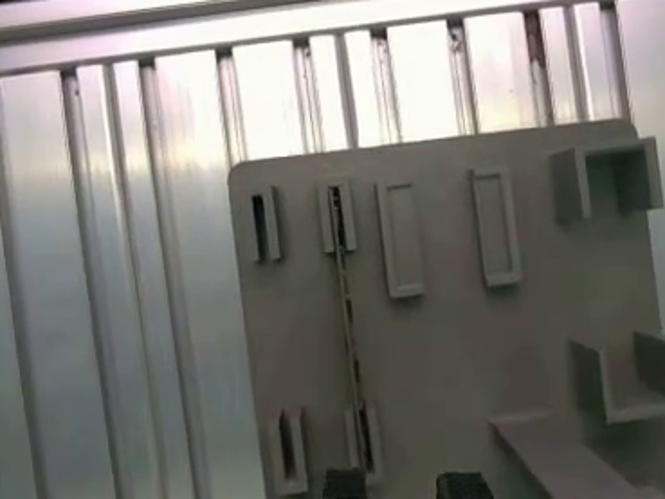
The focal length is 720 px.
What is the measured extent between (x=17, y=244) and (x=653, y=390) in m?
0.322

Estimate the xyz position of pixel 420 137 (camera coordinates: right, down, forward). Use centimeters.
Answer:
(4.5, -5.7, 35.9)

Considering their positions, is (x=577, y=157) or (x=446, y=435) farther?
(x=446, y=435)

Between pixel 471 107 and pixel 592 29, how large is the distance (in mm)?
74

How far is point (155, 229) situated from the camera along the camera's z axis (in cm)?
36.5

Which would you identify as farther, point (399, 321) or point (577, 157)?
point (399, 321)

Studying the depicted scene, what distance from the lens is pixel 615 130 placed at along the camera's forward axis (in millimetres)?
354

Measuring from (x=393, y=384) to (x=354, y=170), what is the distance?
0.108 m

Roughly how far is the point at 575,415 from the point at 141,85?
0.276 metres

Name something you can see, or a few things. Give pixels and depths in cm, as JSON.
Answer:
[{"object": "grey fixture plate", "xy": [503, 321], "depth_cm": 35.4}]

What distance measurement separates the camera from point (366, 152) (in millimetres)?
354

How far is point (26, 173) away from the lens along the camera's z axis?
0.365m

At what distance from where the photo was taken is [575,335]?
1.160 feet

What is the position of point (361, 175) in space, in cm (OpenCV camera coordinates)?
(1.4, -3.7, 35.3)

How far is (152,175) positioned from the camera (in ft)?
1.196

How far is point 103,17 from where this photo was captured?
1.183ft

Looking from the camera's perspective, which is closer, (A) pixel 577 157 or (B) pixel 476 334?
(A) pixel 577 157

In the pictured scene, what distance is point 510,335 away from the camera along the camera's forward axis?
13.94 inches
